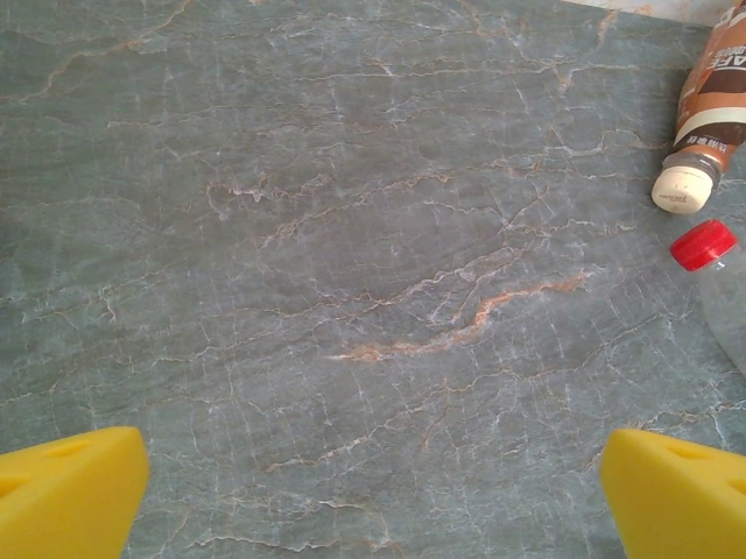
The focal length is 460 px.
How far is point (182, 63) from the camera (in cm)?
32.1
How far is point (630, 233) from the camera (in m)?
0.32
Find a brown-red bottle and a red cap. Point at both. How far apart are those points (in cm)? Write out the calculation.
Brown-red bottle: pixel (713, 80), depth ≈ 31.0 cm
Red cap: pixel (703, 243), depth ≈ 27.1 cm
Gap across the image ≈ 12.0 cm
Depth gap = 31.0 - 27.1 = 3.9 cm
Distance = √(gap across the image² + depth gap²) = √(12.0² + 3.9²) = 12.6 cm
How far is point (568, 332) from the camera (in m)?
0.29
